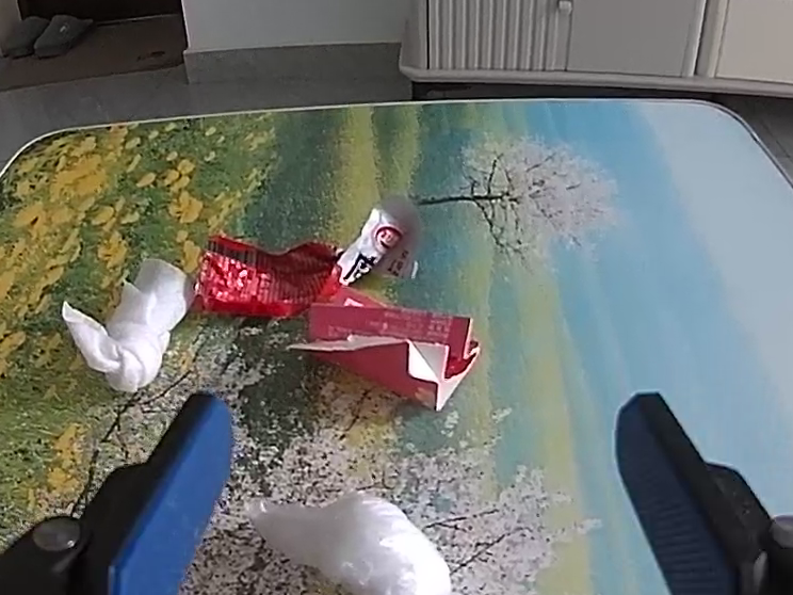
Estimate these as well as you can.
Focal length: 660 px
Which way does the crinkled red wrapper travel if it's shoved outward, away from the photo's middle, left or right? left
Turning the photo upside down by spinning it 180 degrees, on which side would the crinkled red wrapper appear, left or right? right
